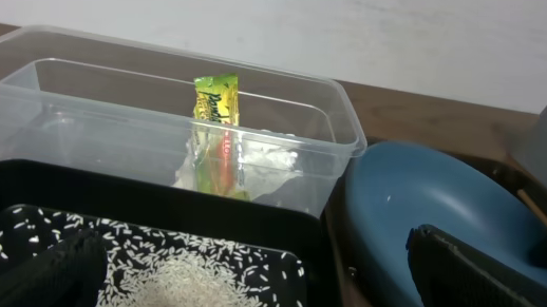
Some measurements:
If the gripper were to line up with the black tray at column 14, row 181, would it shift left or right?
left
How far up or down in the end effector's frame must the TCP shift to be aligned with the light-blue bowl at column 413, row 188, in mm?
down: 152 millimetres
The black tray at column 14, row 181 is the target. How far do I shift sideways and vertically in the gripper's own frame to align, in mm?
left: 186 millimetres, then down: 84 millimetres
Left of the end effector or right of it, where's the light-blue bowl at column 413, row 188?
right
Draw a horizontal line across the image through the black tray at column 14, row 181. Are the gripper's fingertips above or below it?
below
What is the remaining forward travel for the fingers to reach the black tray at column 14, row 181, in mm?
145 millimetres
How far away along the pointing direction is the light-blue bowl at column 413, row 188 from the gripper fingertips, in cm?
23.0 centimetres
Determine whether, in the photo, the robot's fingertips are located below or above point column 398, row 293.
above
